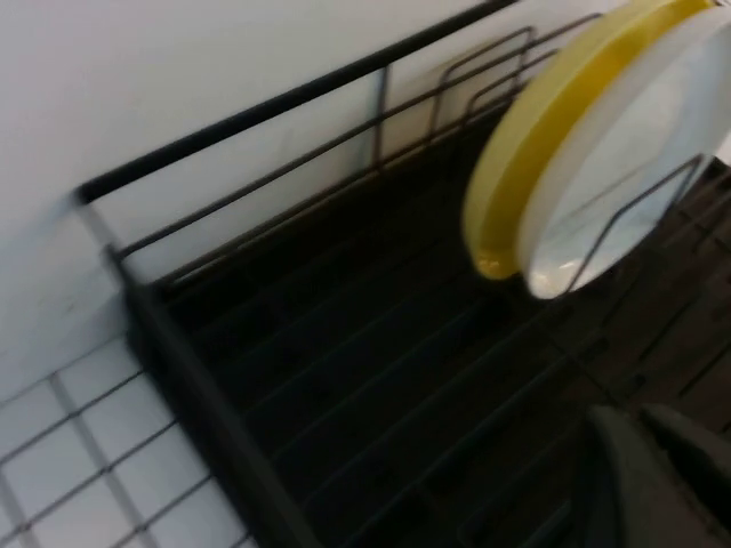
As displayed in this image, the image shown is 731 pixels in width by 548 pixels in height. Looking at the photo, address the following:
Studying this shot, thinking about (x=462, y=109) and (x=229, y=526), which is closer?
(x=229, y=526)

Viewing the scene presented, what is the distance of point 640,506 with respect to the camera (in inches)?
3.24

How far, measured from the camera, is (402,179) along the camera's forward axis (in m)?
0.510

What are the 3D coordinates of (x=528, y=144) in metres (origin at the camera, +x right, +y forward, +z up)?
(0.077, 0.336, 0.066)

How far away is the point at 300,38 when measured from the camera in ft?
1.162

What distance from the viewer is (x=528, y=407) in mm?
414

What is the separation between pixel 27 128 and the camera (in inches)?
11.48

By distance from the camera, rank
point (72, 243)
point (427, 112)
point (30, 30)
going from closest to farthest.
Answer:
point (30, 30) → point (72, 243) → point (427, 112)

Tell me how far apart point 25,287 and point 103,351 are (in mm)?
95

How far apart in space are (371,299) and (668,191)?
202 mm

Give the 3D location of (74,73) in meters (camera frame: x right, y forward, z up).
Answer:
(-0.121, 0.288, 0.085)

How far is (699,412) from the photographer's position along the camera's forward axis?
0.415m

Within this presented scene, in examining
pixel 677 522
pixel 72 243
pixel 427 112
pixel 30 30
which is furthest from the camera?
pixel 427 112

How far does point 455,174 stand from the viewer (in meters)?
0.519

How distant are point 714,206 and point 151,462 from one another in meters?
0.425

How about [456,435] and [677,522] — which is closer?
[677,522]

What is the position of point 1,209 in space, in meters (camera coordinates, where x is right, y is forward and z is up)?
(-0.163, 0.312, 0.032)

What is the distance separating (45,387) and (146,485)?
0.300 ft

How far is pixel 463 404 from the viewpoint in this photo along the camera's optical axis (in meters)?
0.407

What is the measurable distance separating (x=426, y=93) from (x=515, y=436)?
22.6 centimetres

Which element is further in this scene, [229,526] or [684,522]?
[229,526]

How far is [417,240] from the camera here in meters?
0.478

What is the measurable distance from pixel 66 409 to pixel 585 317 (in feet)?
1.071
